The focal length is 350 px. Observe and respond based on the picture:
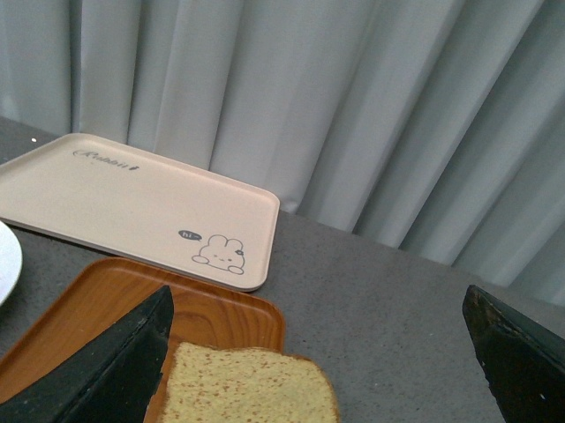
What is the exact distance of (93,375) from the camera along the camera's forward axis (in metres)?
0.07

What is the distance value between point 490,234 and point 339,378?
45.5cm

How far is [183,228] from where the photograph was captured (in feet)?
1.64

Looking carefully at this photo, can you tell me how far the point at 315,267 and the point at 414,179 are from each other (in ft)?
0.80

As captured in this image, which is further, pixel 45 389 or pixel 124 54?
pixel 124 54

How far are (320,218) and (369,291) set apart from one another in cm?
19.0

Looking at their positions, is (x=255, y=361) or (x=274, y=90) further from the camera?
(x=274, y=90)

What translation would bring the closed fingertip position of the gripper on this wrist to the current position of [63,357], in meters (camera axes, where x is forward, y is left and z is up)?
(0.195, 0.195, -0.098)

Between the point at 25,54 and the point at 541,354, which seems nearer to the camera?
the point at 541,354

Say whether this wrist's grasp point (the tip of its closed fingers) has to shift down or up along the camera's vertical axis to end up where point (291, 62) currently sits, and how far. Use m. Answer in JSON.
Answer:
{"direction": "up", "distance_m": 0.254}

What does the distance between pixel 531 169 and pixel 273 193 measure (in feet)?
1.46

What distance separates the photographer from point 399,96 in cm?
53.6

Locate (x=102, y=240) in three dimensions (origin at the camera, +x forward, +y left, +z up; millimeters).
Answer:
(428, 220, -30)

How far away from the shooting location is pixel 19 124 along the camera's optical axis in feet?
1.97

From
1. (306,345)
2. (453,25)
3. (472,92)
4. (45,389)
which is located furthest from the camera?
(472,92)

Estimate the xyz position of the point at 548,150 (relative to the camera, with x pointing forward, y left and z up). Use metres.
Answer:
(0.565, -0.432, 0.107)

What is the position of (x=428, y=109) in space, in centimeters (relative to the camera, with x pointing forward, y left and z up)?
(56.8, -23.6, 17.3)

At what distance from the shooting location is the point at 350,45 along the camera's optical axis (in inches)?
20.11

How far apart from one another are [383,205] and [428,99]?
198 millimetres

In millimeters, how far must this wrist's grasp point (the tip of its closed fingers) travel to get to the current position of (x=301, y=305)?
359

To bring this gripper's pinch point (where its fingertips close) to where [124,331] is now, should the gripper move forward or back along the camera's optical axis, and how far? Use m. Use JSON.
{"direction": "back", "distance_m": 0.022}

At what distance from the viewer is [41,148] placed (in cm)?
53.1

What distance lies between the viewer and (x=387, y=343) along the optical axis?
0.44m

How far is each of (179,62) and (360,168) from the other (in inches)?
13.14

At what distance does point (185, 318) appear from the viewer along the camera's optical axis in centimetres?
37.0

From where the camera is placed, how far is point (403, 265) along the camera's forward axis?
0.61 meters

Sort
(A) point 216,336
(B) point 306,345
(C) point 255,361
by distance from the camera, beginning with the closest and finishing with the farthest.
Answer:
1. (C) point 255,361
2. (A) point 216,336
3. (B) point 306,345
